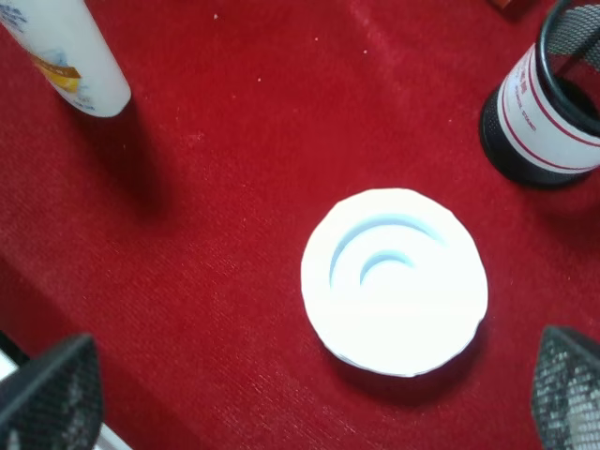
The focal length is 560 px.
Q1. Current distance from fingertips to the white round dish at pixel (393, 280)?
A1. 218 millimeters

